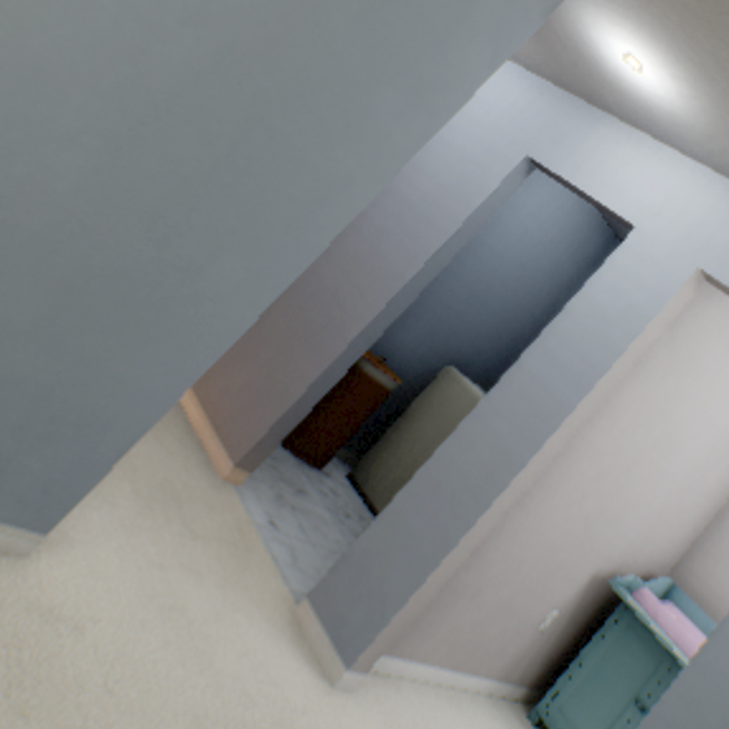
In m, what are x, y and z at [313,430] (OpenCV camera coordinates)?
(-0.26, 0.34, 5.23)

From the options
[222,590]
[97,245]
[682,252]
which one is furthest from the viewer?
[222,590]

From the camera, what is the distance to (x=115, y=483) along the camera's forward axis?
11.3 ft

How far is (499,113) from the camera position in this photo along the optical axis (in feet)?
13.5

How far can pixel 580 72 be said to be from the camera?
11.4 ft

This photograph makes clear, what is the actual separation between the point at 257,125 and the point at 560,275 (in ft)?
13.5

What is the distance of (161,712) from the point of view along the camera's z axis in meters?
2.63

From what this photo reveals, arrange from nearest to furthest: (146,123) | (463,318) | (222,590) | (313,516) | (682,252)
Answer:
1. (146,123)
2. (682,252)
3. (222,590)
4. (313,516)
5. (463,318)

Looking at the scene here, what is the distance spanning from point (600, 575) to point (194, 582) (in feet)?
7.22

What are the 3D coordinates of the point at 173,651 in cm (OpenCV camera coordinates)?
(-53, 82, 289)

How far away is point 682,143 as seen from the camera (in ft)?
10.6

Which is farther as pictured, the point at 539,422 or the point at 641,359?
the point at 641,359

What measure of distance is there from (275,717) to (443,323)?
3083 millimetres

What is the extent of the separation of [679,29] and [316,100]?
3.96ft

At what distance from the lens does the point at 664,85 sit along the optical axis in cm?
285

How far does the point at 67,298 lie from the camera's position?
7.52 feet

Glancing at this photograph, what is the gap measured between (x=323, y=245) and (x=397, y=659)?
204cm

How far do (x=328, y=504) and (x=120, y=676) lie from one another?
2437mm

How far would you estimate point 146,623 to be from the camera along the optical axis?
290 centimetres

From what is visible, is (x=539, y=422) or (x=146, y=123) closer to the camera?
(x=146, y=123)

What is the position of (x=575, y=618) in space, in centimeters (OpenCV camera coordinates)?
(116, 132, 457)

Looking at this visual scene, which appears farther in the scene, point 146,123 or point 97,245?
point 97,245

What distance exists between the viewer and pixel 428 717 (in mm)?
3783
